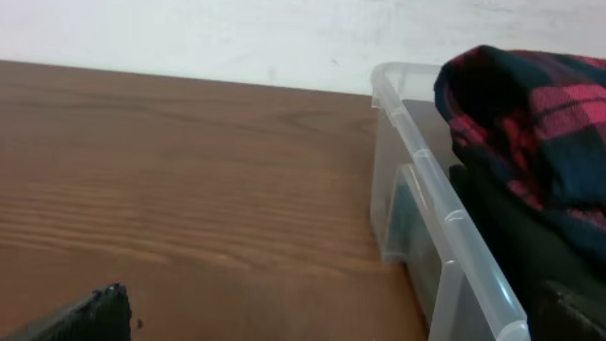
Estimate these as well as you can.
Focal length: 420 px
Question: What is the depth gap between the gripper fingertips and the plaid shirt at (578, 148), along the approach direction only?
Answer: 10.2 centimeters

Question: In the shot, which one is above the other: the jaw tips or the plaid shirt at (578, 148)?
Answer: the plaid shirt at (578, 148)

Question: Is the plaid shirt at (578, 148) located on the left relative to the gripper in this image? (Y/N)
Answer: N

